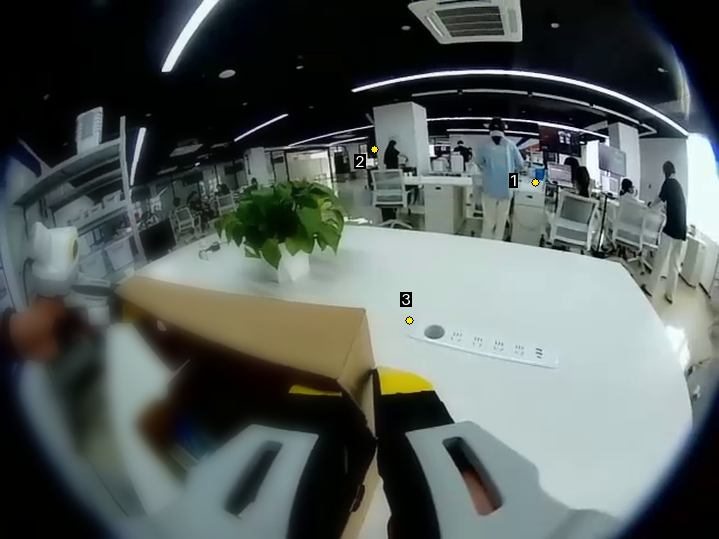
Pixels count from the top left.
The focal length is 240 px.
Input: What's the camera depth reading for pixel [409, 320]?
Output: 0.47 metres
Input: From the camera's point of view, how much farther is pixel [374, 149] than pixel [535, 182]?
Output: 1.75 metres
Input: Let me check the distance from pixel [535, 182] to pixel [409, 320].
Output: 4.90 metres
